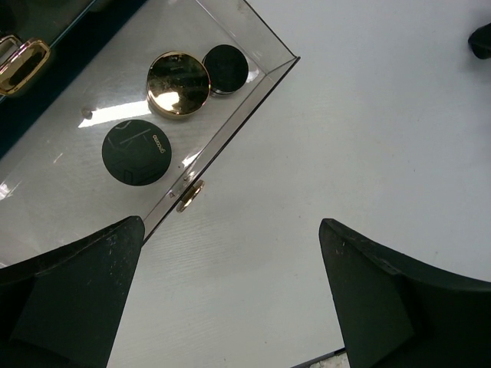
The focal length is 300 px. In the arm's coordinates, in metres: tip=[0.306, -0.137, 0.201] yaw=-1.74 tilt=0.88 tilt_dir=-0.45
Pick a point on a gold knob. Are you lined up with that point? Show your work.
Gold knob: at (191, 194)
Going straight down, the gripper lands at: (190, 199)
Offset right in the picture ~ 0.001 m
Offset up in the picture ~ 0.005 m
Picture right, in the arm's axes = (cos(yaw), sin(yaw)) = (cos(-1.74), sin(-1.74)) = (-0.168, -0.986)
Picture up, in the arm's axes = (-sin(yaw), cos(yaw)) = (0.986, -0.168)
Move = offset right * picture right + offset up * picture up = 0.001 * (-0.168, -0.986) + 0.005 * (0.986, -0.168) = (0.005, -0.002) m
Goal = tip + move = (0.306, -0.137) + (0.005, -0.002) = (0.311, -0.139) m
Length of the move = sqrt(0.005**2 + (-0.002)**2) = 0.005 m
Lined up (within 0.02 m)? 0.005 < 0.02, so yes
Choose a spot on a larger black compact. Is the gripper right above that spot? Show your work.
Larger black compact: at (135, 152)
Going straight down, the gripper lands at: (190, 199)
Offset right in the picture ~ -0.048 m
Offset up in the picture ~ 0.044 m
Picture right, in the arm's axes = (cos(yaw), sin(yaw)) = (cos(-1.74), sin(-1.74)) = (-0.168, -0.986)
Picture up, in the arm's axes = (-sin(yaw), cos(yaw)) = (0.986, -0.168)
Move = offset right * picture right + offset up * picture up = -0.048 * (-0.168, -0.986) + 0.044 * (0.986, -0.168) = (0.051, 0.040) m
Goal = tip + move = (0.306, -0.137) + (0.051, 0.040) = (0.357, -0.097) m
Length of the move = sqrt(0.051**2 + 0.040**2) = 0.065 m
Lined up (within 0.02 m)? 0.065 >= 0.02, so no
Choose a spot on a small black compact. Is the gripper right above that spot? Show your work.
Small black compact: at (226, 70)
Going straight down, the gripper lands at: (190, 199)
Offset right in the picture ~ 0.036 m
Offset up in the picture ~ 0.124 m
Picture right, in the arm's axes = (cos(yaw), sin(yaw)) = (cos(-1.74), sin(-1.74)) = (-0.168, -0.986)
Picture up, in the arm's axes = (-sin(yaw), cos(yaw)) = (0.986, -0.168)
Move = offset right * picture right + offset up * picture up = 0.036 * (-0.168, -0.986) + 0.124 * (0.986, -0.168) = (0.116, -0.056) m
Goal = tip + move = (0.306, -0.137) + (0.116, -0.056) = (0.422, -0.193) m
Length of the move = sqrt(0.116**2 + (-0.056)**2) = 0.129 m
Lined up (within 0.02 m)? 0.129 >= 0.02, so no
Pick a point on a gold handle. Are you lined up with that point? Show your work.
Gold handle: at (21, 66)
Going straight down, the gripper lands at: (190, 199)
Offset right in the picture ~ -0.106 m
Offset up in the picture ~ 0.085 m
Picture right, in the arm's axes = (cos(yaw), sin(yaw)) = (cos(-1.74), sin(-1.74)) = (-0.168, -0.986)
Picture up, in the arm's axes = (-sin(yaw), cos(yaw)) = (0.986, -0.168)
Move = offset right * picture right + offset up * picture up = -0.106 * (-0.168, -0.986) + 0.085 * (0.986, -0.168) = (0.102, 0.090) m
Goal = tip + move = (0.306, -0.137) + (0.102, 0.090) = (0.408, -0.047) m
Length of the move = sqrt(0.102**2 + 0.090**2) = 0.136 m
Lined up (within 0.02 m)? 0.136 >= 0.02, so no
